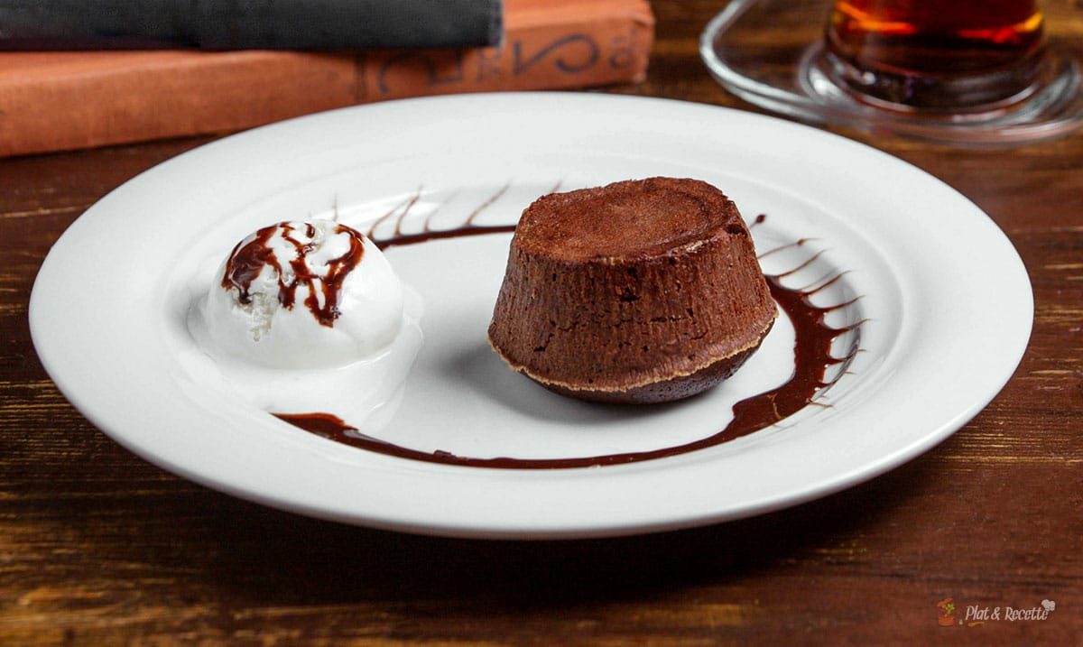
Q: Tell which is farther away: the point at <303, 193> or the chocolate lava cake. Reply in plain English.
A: Given the point at <303, 193> and the chocolate lava cake, the farther one from the lens is the point at <303, 193>.
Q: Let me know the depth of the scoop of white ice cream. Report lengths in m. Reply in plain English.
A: In this image, the depth of the scoop of white ice cream is roughly 0.451 metres.
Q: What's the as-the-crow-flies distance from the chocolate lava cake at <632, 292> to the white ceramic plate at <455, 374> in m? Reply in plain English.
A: The distance of the chocolate lava cake at <632, 292> from the white ceramic plate at <455, 374> is about 0.058 metres.
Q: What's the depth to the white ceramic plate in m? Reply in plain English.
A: From the viewpoint of this photo, the white ceramic plate is 0.454 metres away.
